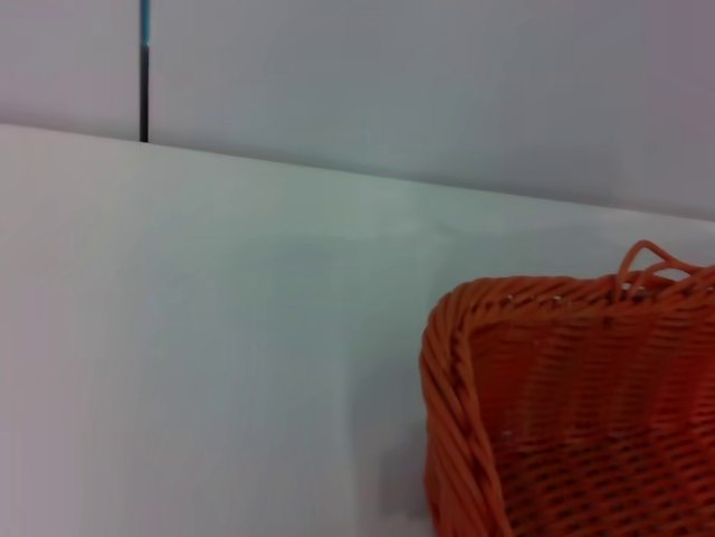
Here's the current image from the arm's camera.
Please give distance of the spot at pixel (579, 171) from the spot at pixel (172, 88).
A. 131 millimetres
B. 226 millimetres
B
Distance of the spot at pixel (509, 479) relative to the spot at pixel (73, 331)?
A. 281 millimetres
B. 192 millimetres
B
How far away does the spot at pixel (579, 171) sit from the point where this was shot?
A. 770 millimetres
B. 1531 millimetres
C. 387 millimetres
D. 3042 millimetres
C
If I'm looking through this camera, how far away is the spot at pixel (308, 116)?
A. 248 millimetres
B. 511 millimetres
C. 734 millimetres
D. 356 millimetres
D
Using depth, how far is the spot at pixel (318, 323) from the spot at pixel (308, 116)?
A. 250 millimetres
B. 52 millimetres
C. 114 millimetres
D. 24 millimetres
C
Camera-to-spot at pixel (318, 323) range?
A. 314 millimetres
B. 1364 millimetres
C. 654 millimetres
A
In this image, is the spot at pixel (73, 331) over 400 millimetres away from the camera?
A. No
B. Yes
A
